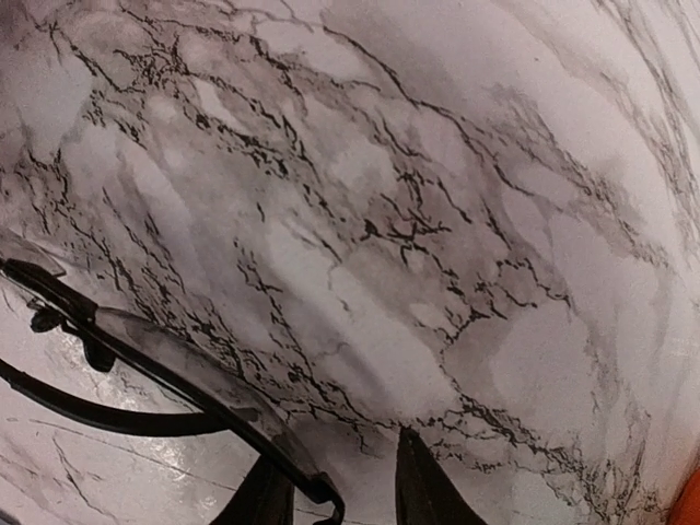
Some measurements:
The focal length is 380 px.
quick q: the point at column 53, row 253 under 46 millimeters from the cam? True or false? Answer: False
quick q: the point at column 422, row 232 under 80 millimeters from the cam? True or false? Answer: False
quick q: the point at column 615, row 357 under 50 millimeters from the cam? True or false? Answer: False
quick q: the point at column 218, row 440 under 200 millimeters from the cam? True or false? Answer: True
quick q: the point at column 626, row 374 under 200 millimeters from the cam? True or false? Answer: True
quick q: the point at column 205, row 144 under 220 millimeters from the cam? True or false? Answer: True
